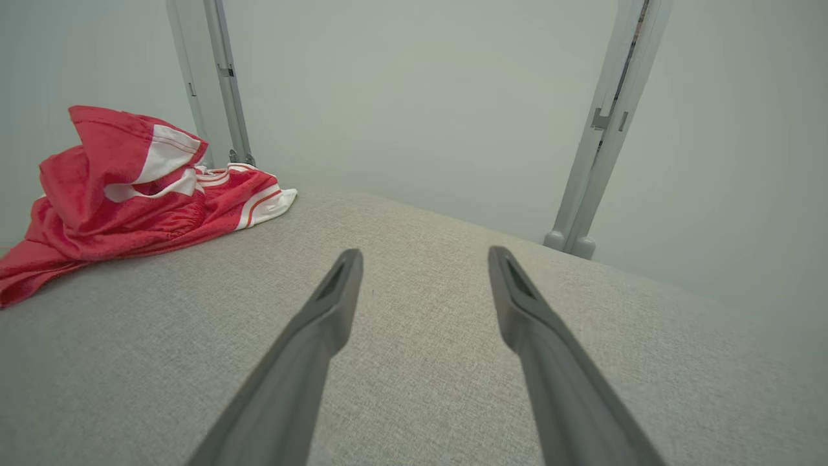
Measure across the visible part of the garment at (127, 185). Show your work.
True span ≈ 15.7 cm
Edge pixels: (102, 108), (150, 255)
Span in the image = √((150 − 102)² + (255 − 108)²) = 155 px
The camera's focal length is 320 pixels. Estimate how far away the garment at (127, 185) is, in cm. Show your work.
Depth = focal length × true span / span in the image = 320 × 15.7 / 155 = 32.4 cm
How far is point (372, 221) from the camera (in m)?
0.413
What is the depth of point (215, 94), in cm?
84.4
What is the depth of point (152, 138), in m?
0.333
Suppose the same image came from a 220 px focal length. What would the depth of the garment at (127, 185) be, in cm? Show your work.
Depth = focal length × true span / span in the image = 220 × 15.7 / 155 = 22.3 cm
